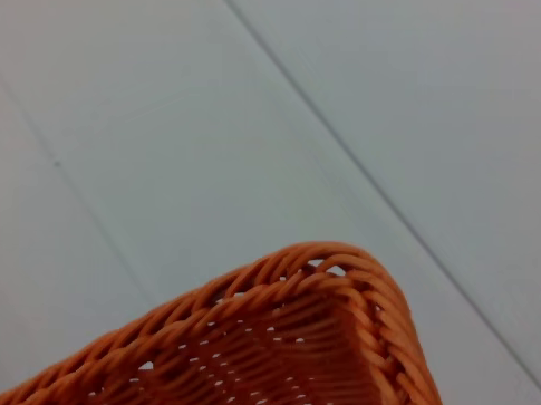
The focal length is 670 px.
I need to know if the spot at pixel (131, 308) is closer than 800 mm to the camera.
Yes
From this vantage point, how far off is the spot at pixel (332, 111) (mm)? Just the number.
514
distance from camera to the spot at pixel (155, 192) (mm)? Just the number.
533
